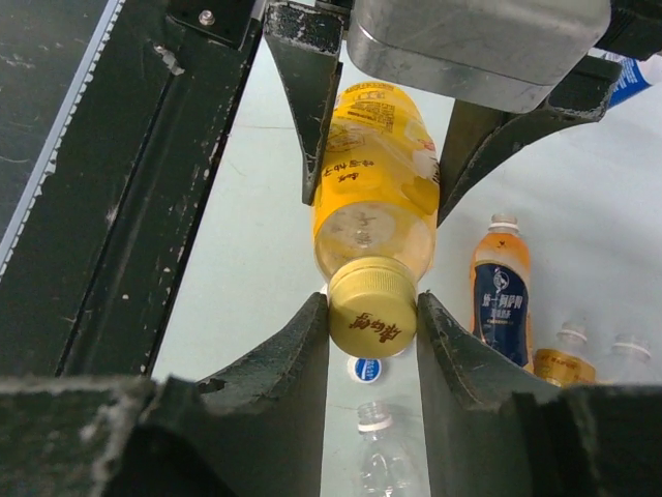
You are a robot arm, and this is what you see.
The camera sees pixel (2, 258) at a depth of 37.2 cm.
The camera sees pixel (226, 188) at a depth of 42.9 cm.
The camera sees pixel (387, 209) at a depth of 17.2 cm.
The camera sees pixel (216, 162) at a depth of 43.1 cm.
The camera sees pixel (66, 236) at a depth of 38.4 cm.
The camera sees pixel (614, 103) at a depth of 45.8 cm.
